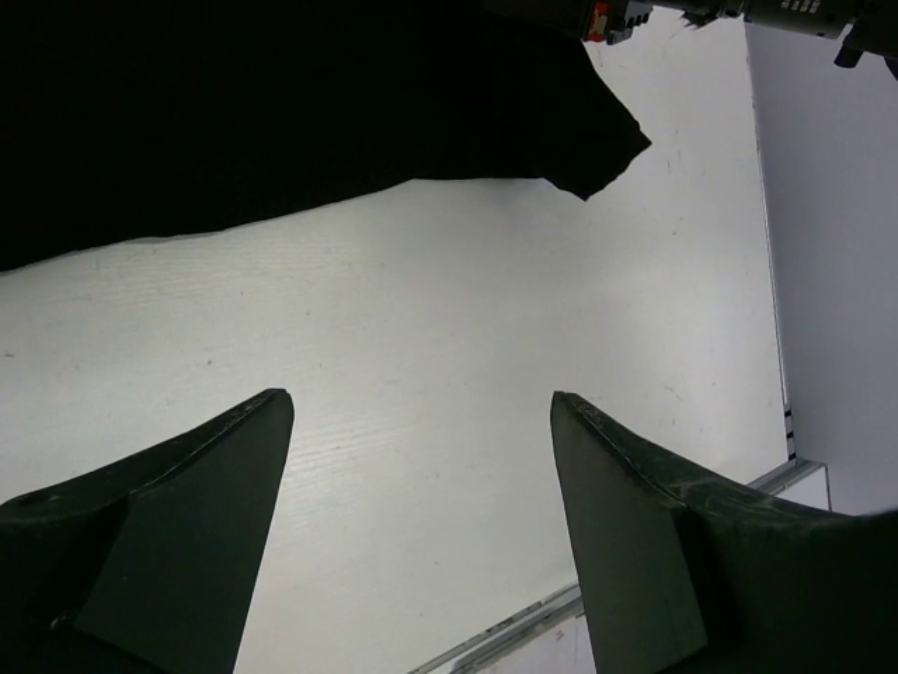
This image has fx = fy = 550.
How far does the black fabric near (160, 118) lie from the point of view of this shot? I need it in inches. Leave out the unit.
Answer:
12.0
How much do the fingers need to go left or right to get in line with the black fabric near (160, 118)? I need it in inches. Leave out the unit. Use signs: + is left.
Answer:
5.9
